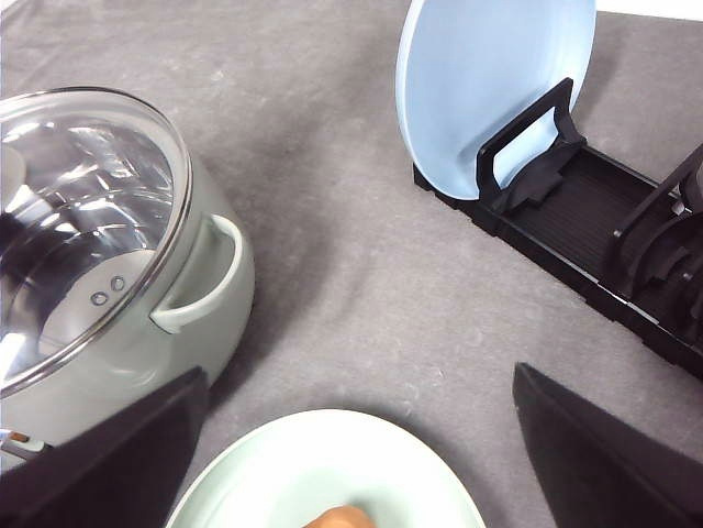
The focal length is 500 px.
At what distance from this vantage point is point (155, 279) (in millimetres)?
271

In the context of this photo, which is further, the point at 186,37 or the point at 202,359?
the point at 186,37

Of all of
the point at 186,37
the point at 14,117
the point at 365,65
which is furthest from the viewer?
the point at 186,37

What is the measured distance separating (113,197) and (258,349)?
6.70 inches

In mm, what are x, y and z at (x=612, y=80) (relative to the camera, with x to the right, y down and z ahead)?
(249, -180, 495)

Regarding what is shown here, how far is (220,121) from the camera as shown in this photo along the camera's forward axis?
54.4 cm

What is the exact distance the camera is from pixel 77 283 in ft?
1.371

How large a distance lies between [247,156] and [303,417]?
28.8cm

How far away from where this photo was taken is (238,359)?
38.6 centimetres

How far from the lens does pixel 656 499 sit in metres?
0.074

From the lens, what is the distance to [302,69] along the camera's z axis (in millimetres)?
574

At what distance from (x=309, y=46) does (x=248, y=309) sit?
37.1 centimetres

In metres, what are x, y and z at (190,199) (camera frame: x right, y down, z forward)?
(-0.102, -0.038, 0.299)

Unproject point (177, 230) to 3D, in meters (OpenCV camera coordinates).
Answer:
(-0.105, -0.018, 0.285)

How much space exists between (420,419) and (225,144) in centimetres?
34.6

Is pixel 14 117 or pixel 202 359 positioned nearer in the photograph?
pixel 202 359

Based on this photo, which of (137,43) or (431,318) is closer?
(431,318)

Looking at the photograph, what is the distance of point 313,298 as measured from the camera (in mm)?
405

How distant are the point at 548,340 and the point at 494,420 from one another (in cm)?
7.2

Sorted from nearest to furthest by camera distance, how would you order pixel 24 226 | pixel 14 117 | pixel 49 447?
pixel 49 447
pixel 14 117
pixel 24 226

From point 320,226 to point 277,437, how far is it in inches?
7.47

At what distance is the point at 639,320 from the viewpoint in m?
0.338

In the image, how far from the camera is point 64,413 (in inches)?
10.69
